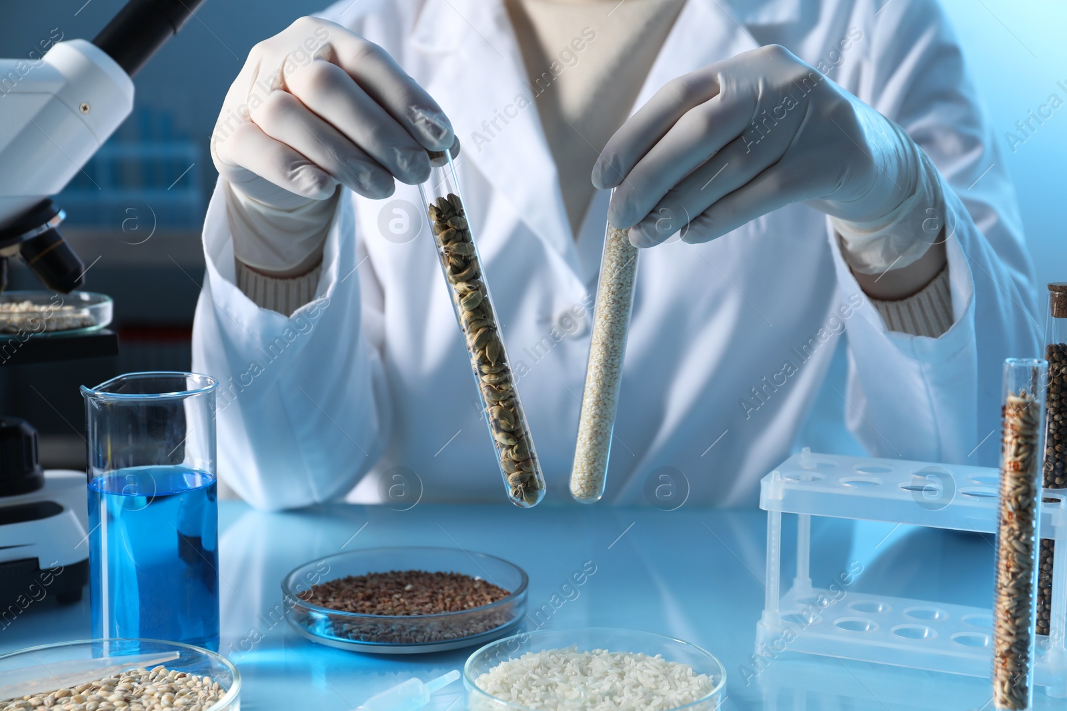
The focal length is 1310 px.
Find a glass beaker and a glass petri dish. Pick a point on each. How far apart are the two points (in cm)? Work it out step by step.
Glass beaker: pixel (154, 508), depth ≈ 46.4 cm
Glass petri dish: pixel (405, 626), depth ≈ 47.5 cm
Gap across the image ≈ 9.8 cm
Depth gap = 47.5 - 46.4 = 1.1 cm
Straight-line distance = √(gap across the image² + depth gap²) = √(9.8² + 1.1²) = 9.9 cm
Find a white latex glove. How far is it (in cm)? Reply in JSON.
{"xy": [768, 160], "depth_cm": 52.5}
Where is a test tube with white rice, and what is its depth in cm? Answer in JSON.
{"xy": [605, 366], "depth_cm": 49.3}
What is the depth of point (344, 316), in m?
0.667
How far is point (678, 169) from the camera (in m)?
0.505
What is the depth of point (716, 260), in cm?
71.5
